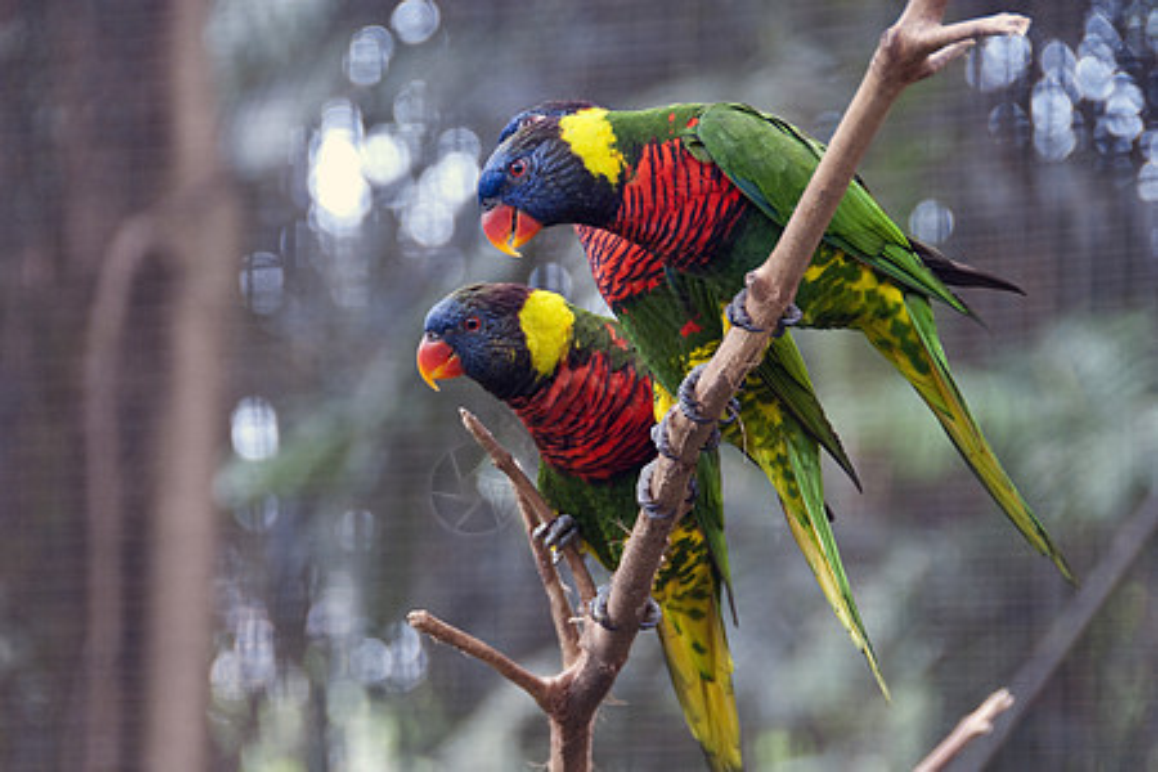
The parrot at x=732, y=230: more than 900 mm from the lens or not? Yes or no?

no

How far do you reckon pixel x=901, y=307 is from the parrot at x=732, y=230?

72 mm

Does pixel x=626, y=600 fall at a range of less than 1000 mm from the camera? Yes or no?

yes

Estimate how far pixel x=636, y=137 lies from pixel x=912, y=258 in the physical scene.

110 mm

